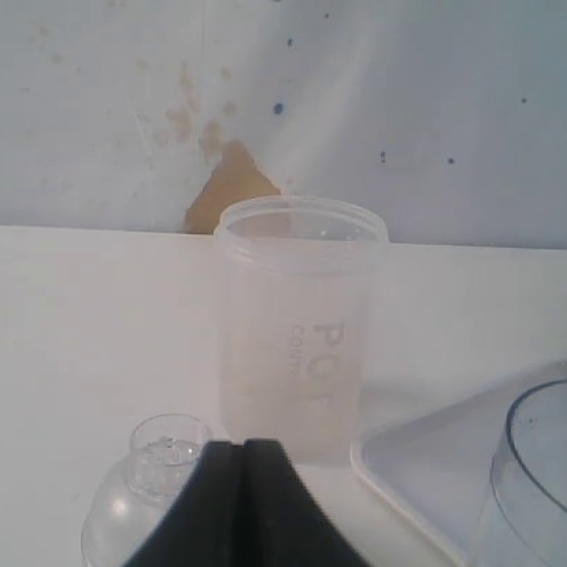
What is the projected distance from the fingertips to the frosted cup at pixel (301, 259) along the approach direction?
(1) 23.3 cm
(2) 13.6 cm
1
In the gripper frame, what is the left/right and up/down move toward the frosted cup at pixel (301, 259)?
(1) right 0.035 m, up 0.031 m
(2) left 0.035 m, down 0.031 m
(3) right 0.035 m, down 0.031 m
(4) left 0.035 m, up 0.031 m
3
